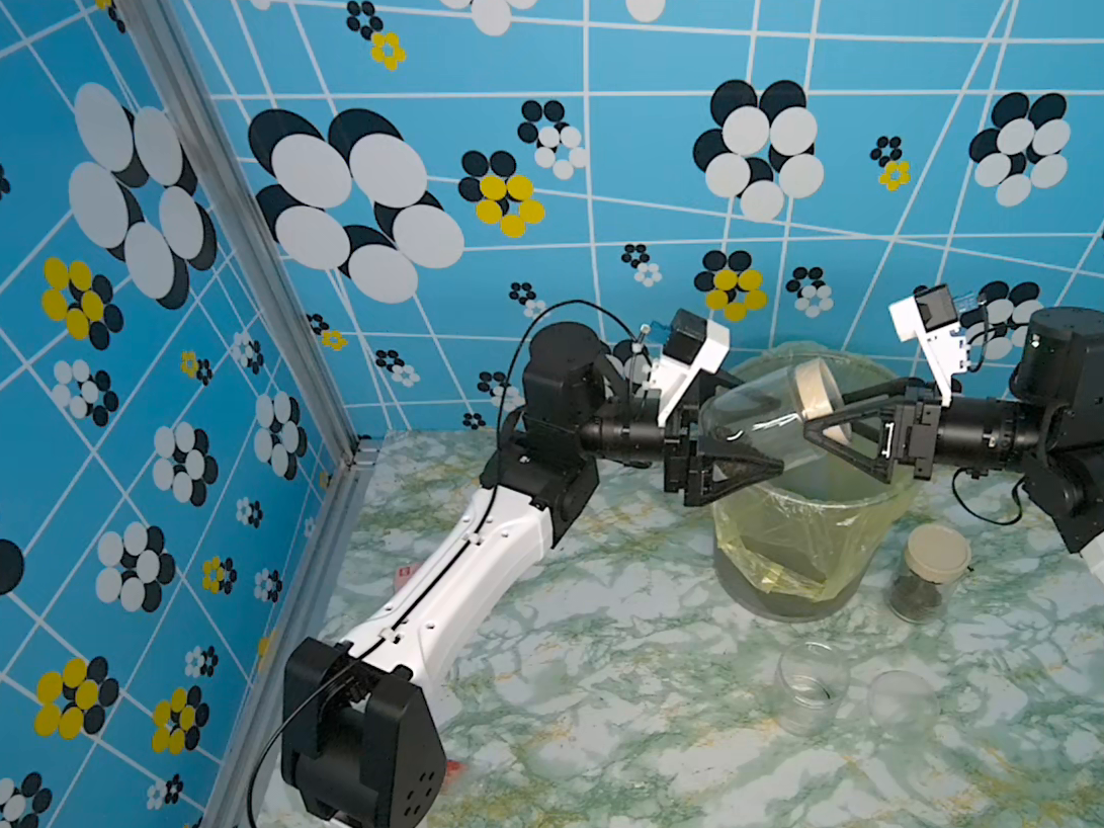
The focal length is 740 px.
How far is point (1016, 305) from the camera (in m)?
1.070
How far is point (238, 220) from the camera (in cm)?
93.8
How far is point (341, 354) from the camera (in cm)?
113.4
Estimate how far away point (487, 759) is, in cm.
89.8
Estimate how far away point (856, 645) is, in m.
0.996
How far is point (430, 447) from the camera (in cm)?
122.8
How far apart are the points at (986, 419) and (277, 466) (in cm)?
93.4
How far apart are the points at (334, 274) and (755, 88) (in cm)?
60.4
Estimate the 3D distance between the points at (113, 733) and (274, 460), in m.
0.430
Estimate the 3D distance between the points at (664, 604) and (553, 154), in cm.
59.8
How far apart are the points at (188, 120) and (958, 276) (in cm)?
97.2
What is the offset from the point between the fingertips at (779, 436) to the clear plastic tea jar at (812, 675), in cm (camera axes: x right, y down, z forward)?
9.2, 27.8, 30.4
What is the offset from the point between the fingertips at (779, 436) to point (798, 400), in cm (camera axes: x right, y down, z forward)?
0.7, -2.4, -5.3
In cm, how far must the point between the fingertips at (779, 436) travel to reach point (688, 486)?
10.0
